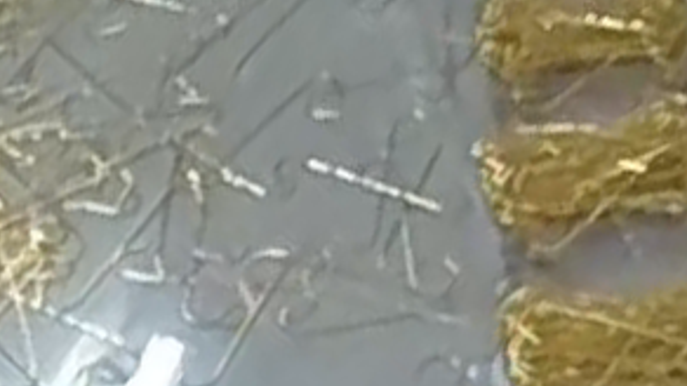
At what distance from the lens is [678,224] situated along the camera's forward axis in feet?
1.67

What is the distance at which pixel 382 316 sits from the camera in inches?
19.59

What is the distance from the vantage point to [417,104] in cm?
56.8

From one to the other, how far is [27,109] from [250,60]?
76 mm

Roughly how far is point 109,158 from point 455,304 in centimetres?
13.5

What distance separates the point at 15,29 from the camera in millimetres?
617

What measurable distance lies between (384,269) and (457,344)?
0.04 metres

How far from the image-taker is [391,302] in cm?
50.1

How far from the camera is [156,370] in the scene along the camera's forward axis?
485mm

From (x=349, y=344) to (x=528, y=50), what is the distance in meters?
0.13

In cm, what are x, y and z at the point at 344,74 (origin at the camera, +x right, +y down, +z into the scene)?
(0.1, -4.0, 58.4)

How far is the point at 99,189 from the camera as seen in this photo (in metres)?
0.55

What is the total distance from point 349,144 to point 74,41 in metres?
0.12

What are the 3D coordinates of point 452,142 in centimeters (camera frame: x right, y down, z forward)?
(3.5, -1.6, 54.6)

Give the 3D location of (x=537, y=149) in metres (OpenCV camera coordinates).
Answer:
(0.058, -0.013, 0.515)

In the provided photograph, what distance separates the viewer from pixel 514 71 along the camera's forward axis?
570 mm

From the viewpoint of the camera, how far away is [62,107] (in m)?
0.58

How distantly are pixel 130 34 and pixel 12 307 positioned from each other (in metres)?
0.13
